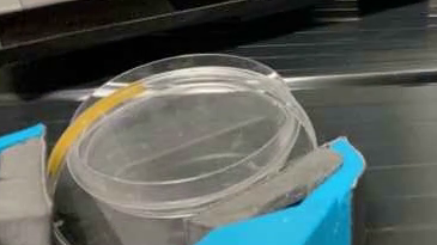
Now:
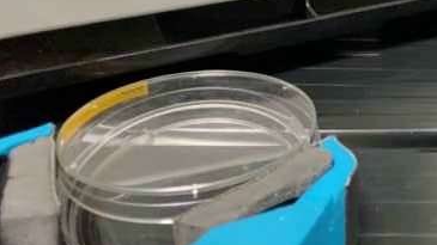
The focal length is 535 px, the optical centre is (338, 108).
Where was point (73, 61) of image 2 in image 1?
[99, 25]
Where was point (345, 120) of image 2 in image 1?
[337, 67]
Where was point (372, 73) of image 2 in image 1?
[358, 32]
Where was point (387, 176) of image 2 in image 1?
[377, 104]
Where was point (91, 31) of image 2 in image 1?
[111, 3]
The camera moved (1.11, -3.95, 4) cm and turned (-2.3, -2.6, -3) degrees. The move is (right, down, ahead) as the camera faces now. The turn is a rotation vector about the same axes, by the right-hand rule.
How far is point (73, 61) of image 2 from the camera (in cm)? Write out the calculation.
Match in image 1: (99, 25)
Lens distortion: small
With the camera's turn undone = (99, 25) rotated by (2.3, 2.6, 3) degrees = (131, -7)
Disparity in y = -7 − 61 = -68 px
Pixels from centre = -7 − 108 = -115 px
Depth = (focal length × move down − pixels from centre × move ahead) ÷ disparity = (535 × (-3.95) − (-115) × 4) ÷ (-68) = (-2113.25 − (-460)) ÷ (-68) = -1653.25 ÷ (-68) = 24.3 cm
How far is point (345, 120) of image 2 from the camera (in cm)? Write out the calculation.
Match in image 1: (337, 67)
Lens distortion: small
With the camera's turn undone = (337, 67) rotated by (2.3, 2.6, 3) degrees = (364, 46)
Disparity in y = 46 − 120 = -74 px
Pixels from centre = 46 − 108 = -62 px
Depth = (focal length × move down − pixels from centre × move ahead) ÷ disparity = (535 × (-3.95) − (-62) × 4) ÷ (-74) = (-2113.25 − (-248)) ÷ (-74) = -1865.25 ÷ (-74) = 25.2 cm
